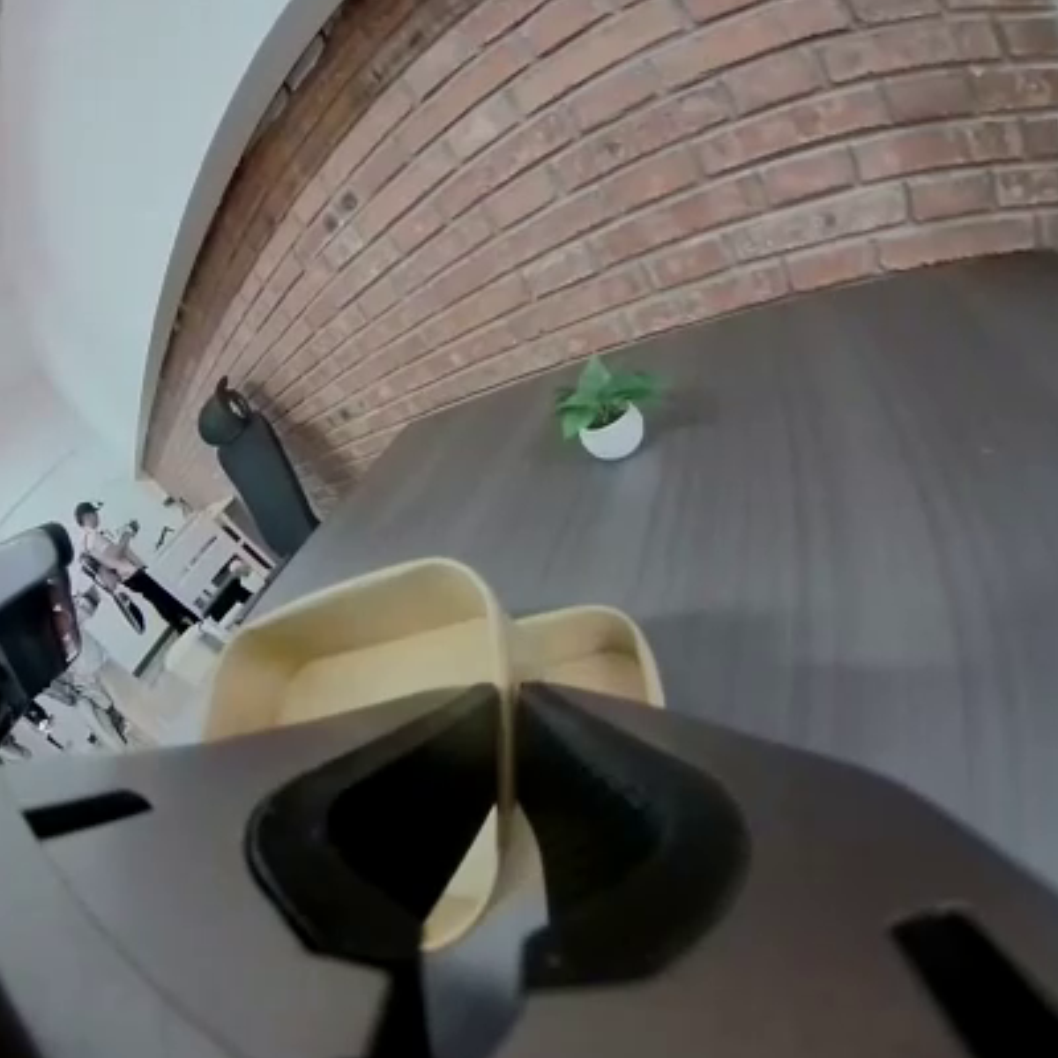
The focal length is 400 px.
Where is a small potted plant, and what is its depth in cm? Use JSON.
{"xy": [599, 411], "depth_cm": 35.4}
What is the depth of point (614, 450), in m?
0.373
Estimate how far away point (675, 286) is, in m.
0.504
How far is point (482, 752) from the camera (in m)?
0.096
